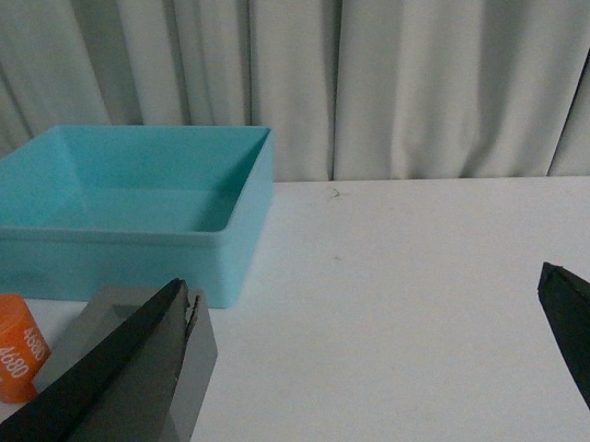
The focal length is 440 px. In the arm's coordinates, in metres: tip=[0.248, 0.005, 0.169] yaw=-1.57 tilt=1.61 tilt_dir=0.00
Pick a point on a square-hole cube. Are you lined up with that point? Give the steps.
Square-hole cube: pixel (197, 365)
Spot straight below the gripper: below the image
Gap right in the image ≈ -0.107 m
Gap up in the image ≈ 0.163 m
Image right, in the arm's axes = (cos(yaw), sin(yaw)) = (cos(-1.57), sin(-1.57)) = (0.001, -1.000)
Image up, in the arm's axes = (-sin(yaw), cos(yaw)) = (1.000, 0.001)
Move = gap right × image right + gap up × image up = -0.107 × (0.001, -1.000) + 0.163 × (1.000, 0.001) = (0.163, 0.107) m
New position = tip + move = (0.248, 0.005) + (0.163, 0.107) = (0.411, 0.112) m
Length of the move = √(0.163² + 0.107²) = 0.195 m
Lined up (within 0.02 m)? 0.195 ≥ 0.02, so no
